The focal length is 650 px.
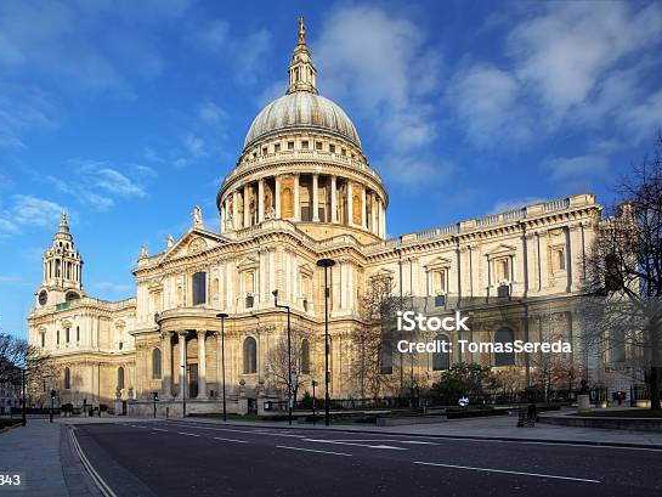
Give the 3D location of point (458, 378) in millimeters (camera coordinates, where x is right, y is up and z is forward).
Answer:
(9599, -9794, 49269)

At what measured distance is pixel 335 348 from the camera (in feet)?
228

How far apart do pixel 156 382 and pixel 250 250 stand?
18.7 metres

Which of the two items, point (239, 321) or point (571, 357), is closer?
point (571, 357)

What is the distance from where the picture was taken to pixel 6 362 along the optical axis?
59.2 m

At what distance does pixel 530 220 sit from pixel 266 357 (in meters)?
28.3

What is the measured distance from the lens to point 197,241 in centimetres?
7198

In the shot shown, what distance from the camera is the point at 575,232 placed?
58652mm

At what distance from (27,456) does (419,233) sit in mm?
55230

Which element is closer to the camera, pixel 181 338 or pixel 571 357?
pixel 571 357

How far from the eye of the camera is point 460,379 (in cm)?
4931

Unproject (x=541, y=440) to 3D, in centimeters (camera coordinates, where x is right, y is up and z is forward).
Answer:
(692, -632, 2161)

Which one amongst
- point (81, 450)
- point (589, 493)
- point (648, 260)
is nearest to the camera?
point (589, 493)

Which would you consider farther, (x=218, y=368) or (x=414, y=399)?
(x=218, y=368)

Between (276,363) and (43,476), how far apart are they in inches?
1834

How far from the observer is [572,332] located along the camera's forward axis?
187 feet

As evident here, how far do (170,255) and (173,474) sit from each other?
199ft

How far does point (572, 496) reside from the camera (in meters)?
10.2

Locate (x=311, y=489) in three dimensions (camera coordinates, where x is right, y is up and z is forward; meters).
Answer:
(-0.36, -4.41, 11.92)

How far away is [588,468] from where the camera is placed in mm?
13708

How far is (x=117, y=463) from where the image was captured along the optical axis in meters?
18.3

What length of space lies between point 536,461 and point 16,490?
11194 millimetres

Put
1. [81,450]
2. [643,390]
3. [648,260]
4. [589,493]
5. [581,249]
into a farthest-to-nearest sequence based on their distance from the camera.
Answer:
[581,249] → [643,390] → [648,260] → [81,450] → [589,493]
